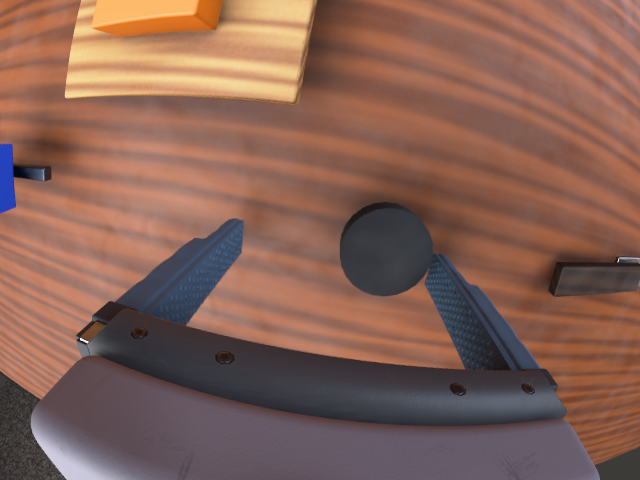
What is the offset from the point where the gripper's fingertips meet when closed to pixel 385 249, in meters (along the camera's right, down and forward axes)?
(0.025, -0.003, -0.034)

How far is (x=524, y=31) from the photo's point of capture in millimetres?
160

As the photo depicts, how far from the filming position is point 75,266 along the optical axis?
0.248 metres

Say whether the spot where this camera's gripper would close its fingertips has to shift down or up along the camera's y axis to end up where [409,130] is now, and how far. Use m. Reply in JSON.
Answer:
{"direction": "up", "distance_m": 0.081}

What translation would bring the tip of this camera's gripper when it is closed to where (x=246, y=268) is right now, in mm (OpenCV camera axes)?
(-68, 13, 27)

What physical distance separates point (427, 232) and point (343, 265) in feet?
0.173

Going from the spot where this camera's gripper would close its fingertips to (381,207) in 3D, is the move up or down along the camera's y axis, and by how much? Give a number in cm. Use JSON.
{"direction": "up", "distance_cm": 2.7}

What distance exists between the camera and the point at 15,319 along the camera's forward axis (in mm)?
292

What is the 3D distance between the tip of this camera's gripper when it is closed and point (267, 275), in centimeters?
6.1

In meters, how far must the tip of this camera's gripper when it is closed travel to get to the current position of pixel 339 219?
0.025

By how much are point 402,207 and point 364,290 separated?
0.055 m

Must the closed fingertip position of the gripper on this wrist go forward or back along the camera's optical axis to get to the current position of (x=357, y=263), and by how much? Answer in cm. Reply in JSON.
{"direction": "back", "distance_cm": 3.0}

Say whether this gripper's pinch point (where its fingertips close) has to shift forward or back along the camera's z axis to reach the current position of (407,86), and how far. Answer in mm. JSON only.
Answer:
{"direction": "back", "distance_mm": 24}

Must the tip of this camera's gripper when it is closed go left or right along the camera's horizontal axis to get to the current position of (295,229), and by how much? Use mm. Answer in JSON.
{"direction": "left", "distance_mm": 29}

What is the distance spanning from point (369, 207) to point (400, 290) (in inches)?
2.12

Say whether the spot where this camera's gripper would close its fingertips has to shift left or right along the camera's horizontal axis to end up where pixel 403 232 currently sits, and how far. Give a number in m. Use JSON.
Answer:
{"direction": "right", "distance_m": 0.035}

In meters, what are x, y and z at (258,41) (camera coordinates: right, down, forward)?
(-0.033, -0.105, 0.142)

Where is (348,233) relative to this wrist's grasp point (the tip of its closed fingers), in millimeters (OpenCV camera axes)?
(5, -12, -31)

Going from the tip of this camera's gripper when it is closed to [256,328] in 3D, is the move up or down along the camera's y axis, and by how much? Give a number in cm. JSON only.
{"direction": "down", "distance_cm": 6.5}

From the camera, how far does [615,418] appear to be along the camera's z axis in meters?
0.299
